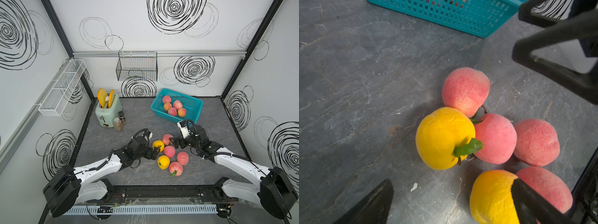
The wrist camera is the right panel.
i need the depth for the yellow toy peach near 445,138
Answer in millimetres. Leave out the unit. 143
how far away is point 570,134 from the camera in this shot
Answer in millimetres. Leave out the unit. 326
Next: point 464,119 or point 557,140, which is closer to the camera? point 464,119
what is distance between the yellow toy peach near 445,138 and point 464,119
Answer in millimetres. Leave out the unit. 33
